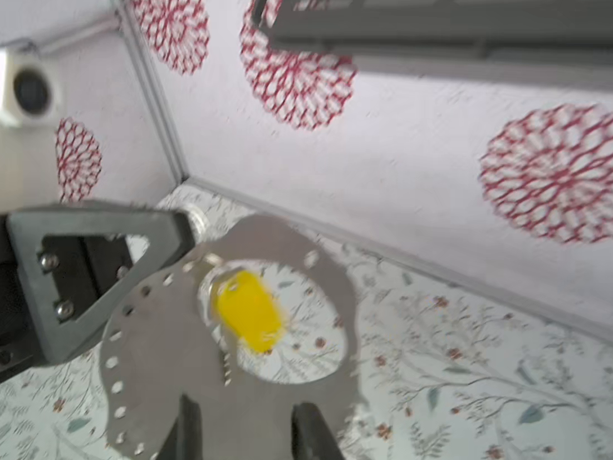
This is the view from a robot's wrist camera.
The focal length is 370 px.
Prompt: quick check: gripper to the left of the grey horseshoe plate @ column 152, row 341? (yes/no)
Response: No.

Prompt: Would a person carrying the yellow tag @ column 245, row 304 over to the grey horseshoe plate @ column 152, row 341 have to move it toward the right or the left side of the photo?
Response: Left.

